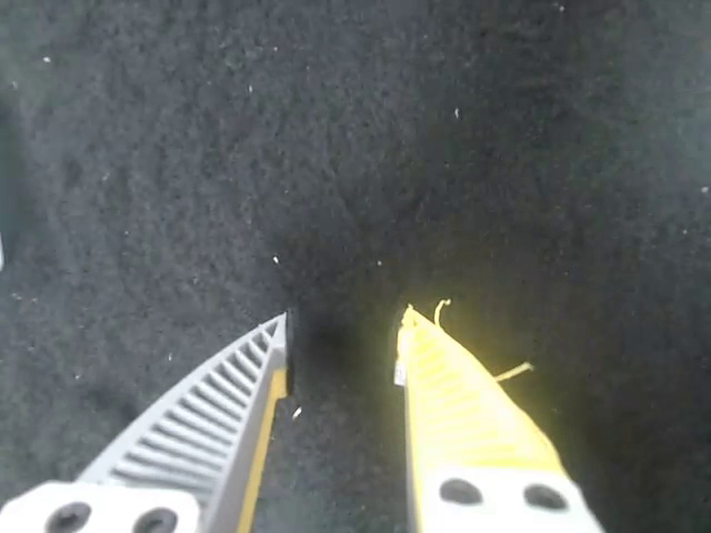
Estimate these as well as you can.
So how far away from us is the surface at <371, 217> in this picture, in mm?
129 millimetres

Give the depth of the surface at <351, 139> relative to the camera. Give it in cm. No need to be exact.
13 centimetres

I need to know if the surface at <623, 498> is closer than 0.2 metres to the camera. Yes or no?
Yes

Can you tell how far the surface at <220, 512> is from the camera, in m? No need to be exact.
0.07 metres

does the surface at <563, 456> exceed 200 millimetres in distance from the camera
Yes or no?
No

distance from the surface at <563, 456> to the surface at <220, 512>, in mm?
95 millimetres

